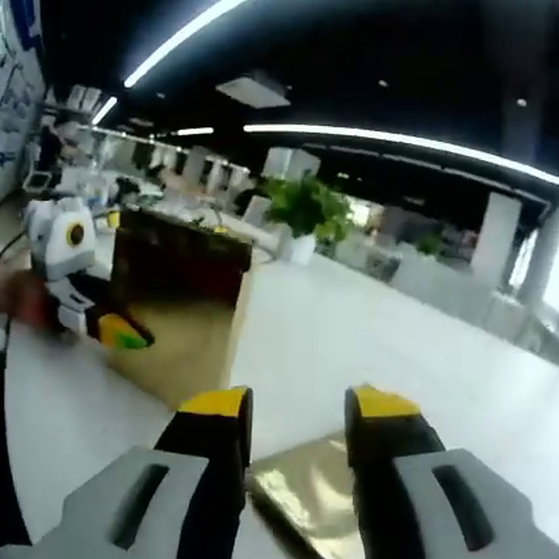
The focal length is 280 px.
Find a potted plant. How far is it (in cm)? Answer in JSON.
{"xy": [306, 205], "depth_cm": 93.1}
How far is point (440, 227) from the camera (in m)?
5.053
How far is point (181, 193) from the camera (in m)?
1.417
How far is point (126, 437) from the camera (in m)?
0.168
